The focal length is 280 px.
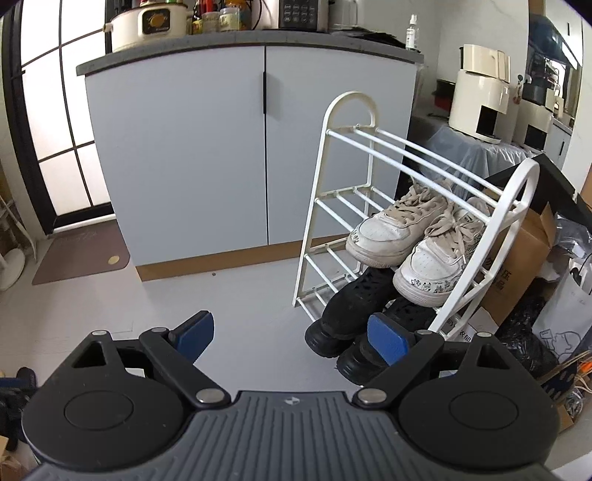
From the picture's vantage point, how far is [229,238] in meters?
0.914

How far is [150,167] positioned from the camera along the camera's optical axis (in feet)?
2.229

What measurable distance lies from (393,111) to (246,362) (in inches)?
35.16

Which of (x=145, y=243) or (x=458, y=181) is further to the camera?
(x=145, y=243)

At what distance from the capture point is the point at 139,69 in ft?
1.630

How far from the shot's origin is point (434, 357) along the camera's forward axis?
74 mm

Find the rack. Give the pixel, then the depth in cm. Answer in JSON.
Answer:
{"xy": [492, 226], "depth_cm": 28.7}

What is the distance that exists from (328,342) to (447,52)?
1.563m

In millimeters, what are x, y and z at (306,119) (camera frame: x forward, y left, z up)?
(726, -39, 375)

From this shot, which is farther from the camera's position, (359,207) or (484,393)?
(359,207)

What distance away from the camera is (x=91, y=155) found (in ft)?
3.328

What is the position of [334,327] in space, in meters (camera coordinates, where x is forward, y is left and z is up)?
(0.522, -0.082, -0.152)

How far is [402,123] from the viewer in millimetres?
807

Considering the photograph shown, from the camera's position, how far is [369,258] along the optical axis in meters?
0.444

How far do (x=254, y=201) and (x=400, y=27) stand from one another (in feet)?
3.415

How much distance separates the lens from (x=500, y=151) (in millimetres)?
751

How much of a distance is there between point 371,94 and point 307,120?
222 mm

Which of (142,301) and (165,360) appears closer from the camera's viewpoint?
(165,360)
